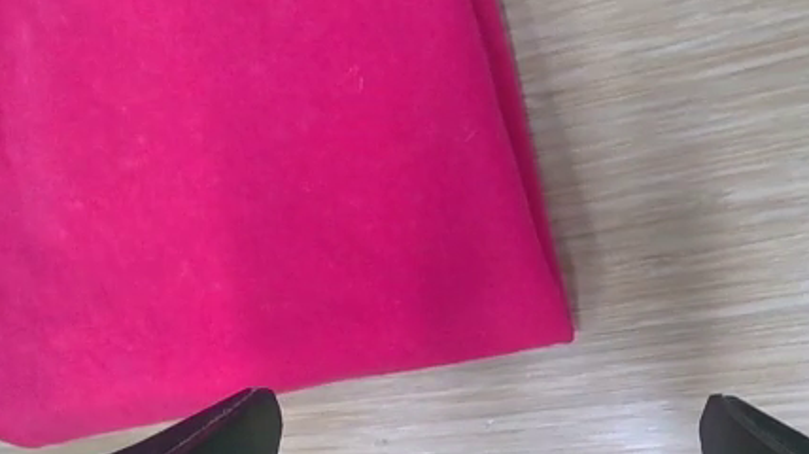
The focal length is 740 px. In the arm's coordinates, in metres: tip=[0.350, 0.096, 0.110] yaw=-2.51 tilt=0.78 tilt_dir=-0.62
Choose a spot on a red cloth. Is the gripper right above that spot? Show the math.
Red cloth: pixel (212, 144)
Going straight down, the gripper lands at: (572, 344)
Offset right in the picture ≈ -0.118 m
Offset up in the picture ≈ 0.063 m
Picture right, in the arm's axes = (cos(yaw), sin(yaw)) = (cos(-2.51), sin(-2.51)) = (-0.807, -0.590)
Picture up, in the arm's axes = (-sin(yaw), cos(yaw)) = (0.590, -0.807)
Move = offset right × picture right + offset up × picture up = -0.118 × (-0.807, -0.590) + 0.063 × (0.590, -0.807) = (0.132, 0.019) m
Goal = tip + move = (0.350, 0.096) + (0.132, 0.019) = (0.482, 0.115) m
Length of the move = √(0.132² + 0.019²) = 0.133 m
Lined up (within 0.02 m)? 0.133 ≥ 0.02, so no
